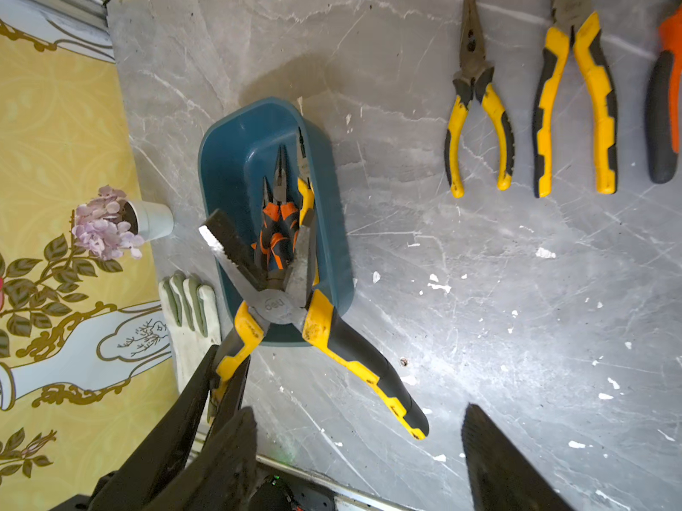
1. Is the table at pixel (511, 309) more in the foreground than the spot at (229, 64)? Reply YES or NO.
YES
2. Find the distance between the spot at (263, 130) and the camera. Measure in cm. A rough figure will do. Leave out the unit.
35
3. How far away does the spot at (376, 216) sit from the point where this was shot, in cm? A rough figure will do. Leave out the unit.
32
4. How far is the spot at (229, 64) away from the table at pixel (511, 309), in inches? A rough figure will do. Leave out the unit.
17
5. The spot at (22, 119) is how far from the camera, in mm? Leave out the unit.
457
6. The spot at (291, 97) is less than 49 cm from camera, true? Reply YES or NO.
YES
